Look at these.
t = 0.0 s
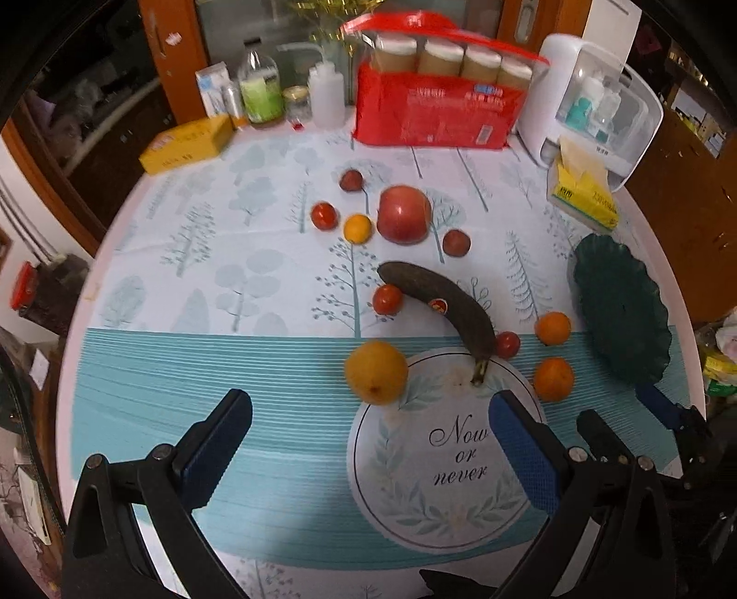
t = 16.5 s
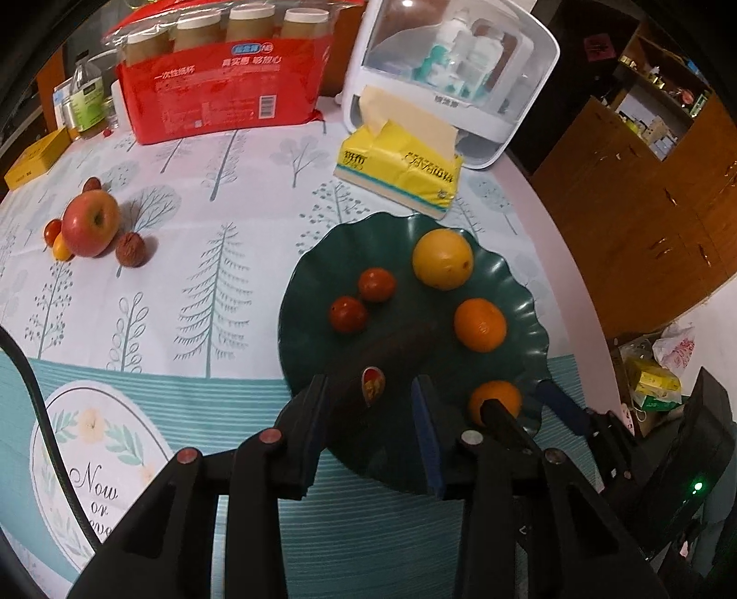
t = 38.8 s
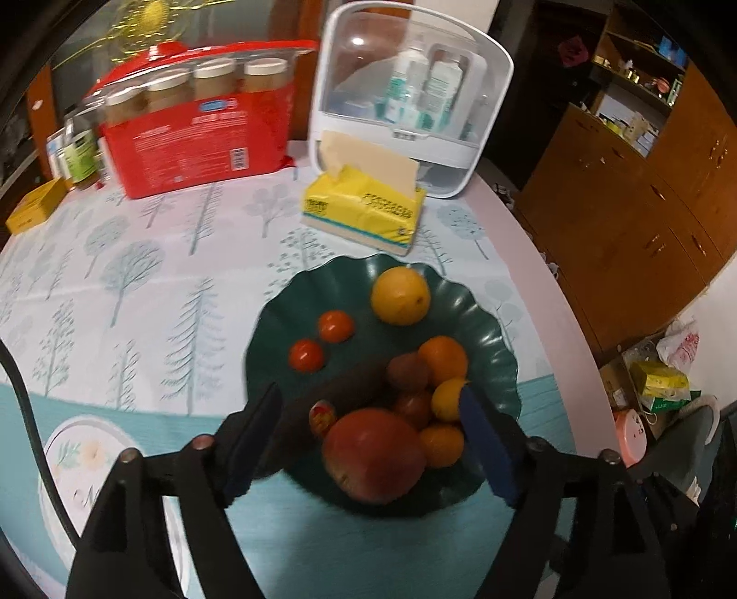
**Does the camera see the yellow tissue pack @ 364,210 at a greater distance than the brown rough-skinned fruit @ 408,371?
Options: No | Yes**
Yes

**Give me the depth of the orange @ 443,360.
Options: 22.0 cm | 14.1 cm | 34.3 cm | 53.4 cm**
22.0 cm

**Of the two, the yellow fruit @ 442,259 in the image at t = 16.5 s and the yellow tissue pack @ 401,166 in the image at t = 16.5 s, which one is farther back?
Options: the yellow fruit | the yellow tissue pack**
the yellow tissue pack

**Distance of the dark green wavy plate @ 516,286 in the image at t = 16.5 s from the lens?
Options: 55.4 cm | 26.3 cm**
26.3 cm

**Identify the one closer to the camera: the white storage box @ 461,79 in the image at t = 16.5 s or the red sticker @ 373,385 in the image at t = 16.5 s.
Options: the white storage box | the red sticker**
the red sticker

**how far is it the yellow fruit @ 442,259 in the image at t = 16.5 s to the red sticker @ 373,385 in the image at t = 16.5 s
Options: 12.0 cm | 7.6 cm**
12.0 cm

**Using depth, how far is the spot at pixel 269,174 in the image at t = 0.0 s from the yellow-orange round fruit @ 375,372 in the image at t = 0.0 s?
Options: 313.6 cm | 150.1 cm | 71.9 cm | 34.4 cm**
34.4 cm

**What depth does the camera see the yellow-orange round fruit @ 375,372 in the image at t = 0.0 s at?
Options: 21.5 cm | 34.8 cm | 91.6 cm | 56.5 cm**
21.5 cm

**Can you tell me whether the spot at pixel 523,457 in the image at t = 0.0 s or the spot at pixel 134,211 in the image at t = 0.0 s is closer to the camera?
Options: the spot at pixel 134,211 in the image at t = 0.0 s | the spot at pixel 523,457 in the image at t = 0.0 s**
the spot at pixel 523,457 in the image at t = 0.0 s

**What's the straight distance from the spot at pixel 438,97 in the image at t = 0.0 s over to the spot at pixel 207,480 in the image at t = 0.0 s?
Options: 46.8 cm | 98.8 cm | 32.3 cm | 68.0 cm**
46.8 cm

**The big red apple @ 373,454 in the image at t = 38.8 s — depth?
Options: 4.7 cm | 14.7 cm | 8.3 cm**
14.7 cm

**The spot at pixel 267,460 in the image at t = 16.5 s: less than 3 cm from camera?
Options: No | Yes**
No

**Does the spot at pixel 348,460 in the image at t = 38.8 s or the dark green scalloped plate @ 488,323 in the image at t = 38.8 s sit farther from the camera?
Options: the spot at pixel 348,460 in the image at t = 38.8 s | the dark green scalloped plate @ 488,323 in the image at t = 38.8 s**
the dark green scalloped plate @ 488,323 in the image at t = 38.8 s

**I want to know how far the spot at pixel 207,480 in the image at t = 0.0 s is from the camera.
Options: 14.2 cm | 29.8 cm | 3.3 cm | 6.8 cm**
6.8 cm

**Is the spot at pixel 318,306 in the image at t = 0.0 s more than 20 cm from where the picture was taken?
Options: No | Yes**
Yes

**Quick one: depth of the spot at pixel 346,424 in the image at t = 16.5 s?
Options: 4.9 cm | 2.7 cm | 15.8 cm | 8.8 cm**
15.8 cm

